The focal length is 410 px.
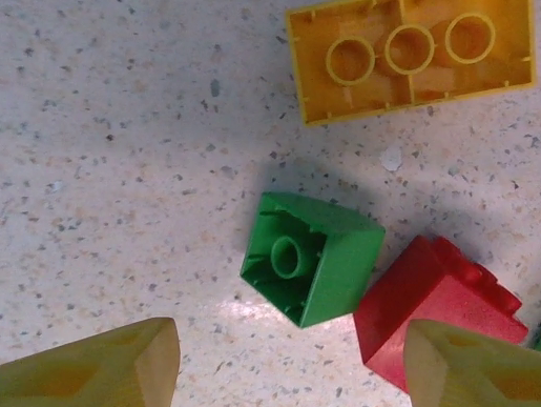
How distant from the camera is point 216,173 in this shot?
143 mm

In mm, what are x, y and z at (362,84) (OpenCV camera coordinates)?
(26, -33, 113)

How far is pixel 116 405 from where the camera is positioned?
6.5 cm

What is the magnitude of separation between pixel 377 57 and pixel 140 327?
0.297 feet

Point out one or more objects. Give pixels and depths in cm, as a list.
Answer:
- red brick (433, 302): 11.6 cm
- tilted green brick (310, 255): 12.3 cm

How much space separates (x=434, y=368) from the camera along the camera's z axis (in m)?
0.076

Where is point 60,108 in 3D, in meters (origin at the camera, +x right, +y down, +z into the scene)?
(-0.073, -0.033, 0.142)

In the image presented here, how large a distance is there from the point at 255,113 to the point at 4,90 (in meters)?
0.088

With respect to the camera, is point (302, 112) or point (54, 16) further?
point (54, 16)

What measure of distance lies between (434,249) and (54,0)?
148 millimetres

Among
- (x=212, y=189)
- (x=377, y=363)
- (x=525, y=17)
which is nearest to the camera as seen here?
(x=525, y=17)

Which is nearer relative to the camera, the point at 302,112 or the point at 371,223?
the point at 302,112

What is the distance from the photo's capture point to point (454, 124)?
132 millimetres

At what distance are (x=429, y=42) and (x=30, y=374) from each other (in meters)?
0.114

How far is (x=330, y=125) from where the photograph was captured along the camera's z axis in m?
0.136

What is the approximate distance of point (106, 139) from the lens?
5.65 inches

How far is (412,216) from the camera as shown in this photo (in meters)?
0.141

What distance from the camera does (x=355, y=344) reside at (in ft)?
0.513
